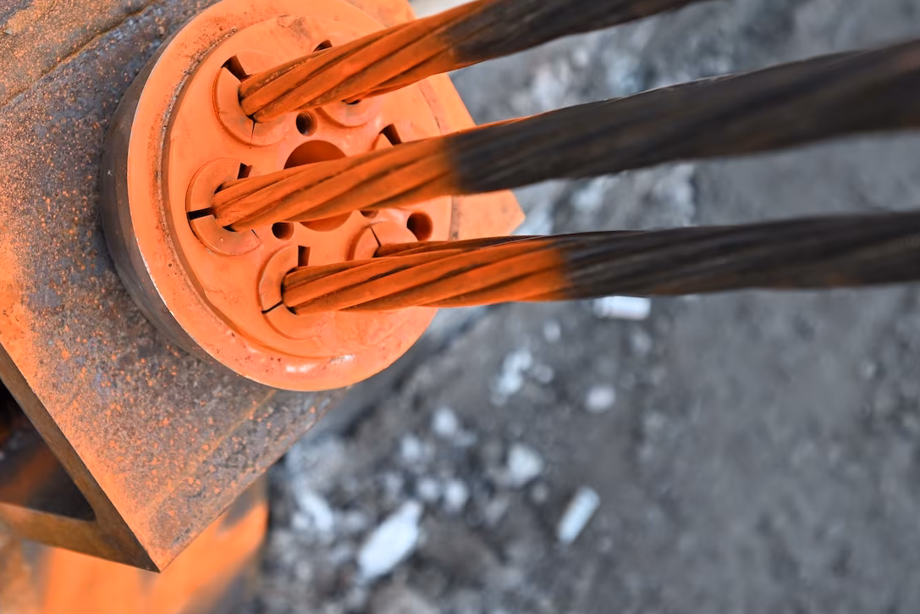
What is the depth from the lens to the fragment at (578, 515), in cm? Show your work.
Edges: (593, 489), (559, 541)
Actual size parallel to the image plane ~ 5.4 cm
Size in pixels = sqrt((593 - 559)**2 + (541 - 489)**2) = 62 px
Focal length ~ 1350 px
Depth = focal length * actual size / size in pixels = 1350 * 5.4 / 62 = 117.6 cm
